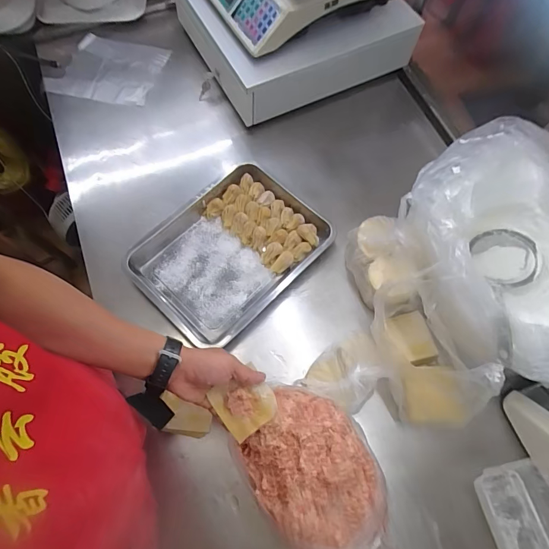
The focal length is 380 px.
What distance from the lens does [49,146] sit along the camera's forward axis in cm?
116.2

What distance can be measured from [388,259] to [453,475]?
35.9 centimetres

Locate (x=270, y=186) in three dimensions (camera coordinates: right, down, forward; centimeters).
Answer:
(-1.2, -17.4, 78.1)

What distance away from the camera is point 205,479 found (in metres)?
0.583

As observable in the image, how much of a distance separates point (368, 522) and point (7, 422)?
0.470 m

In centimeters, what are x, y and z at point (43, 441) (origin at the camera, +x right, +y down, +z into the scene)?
(-19.1, 13.7, 29.4)

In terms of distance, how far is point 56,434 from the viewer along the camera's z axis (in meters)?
0.306

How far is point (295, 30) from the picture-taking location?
75.1cm

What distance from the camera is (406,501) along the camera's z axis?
0.603 metres

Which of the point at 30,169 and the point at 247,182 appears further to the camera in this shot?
the point at 30,169

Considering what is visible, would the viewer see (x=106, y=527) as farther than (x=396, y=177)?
No

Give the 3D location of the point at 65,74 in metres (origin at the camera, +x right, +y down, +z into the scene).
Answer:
(-0.511, -0.484, 0.918)

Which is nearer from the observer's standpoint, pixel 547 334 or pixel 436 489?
pixel 547 334

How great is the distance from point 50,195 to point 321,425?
1222mm

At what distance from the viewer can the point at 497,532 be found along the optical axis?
22.59 inches

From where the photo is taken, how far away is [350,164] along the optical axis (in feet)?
2.952

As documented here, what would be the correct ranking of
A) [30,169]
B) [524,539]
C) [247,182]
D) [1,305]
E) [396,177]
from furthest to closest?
1. [30,169]
2. [396,177]
3. [247,182]
4. [524,539]
5. [1,305]

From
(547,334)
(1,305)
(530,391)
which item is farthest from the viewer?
(530,391)

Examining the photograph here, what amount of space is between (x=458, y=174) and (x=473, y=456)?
439 mm

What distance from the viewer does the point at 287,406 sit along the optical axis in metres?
0.567

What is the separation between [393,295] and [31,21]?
1069 mm

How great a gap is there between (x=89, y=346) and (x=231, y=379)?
0.603 feet

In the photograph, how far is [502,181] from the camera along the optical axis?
60.6 cm
